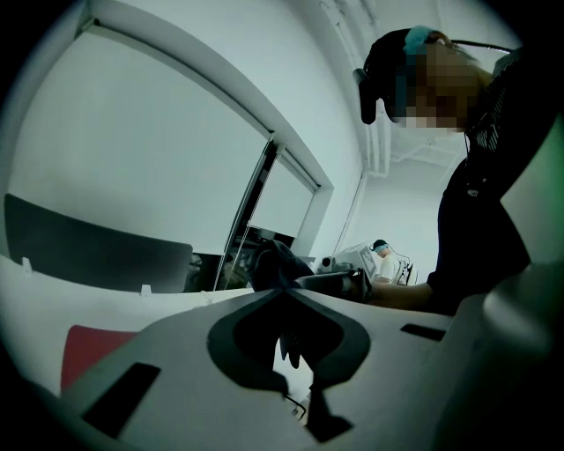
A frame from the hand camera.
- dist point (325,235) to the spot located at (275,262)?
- 148.7 cm
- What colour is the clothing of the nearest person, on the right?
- Black
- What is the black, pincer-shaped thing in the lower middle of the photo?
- A gripper
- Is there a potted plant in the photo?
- No
